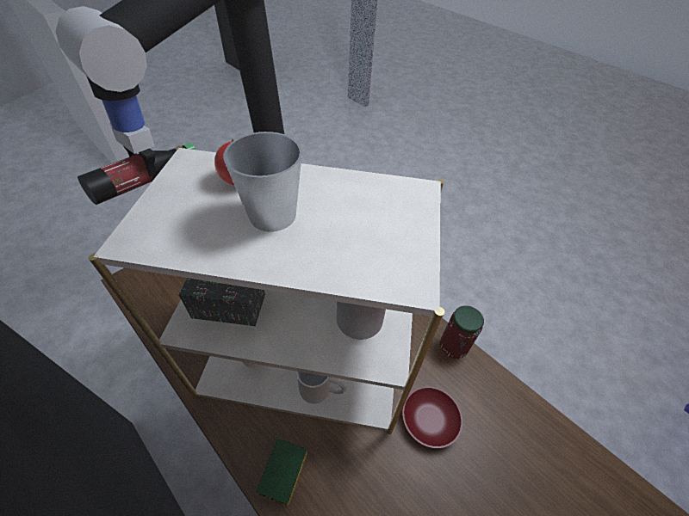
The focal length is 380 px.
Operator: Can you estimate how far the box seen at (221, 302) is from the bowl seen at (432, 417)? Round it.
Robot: 51 cm
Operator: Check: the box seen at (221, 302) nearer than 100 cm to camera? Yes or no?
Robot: yes
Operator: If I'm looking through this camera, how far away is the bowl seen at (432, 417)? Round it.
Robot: 81 cm
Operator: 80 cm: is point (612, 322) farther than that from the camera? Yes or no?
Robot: yes
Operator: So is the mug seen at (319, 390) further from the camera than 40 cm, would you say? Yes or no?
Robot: yes
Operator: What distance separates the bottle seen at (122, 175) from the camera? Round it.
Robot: 74 cm
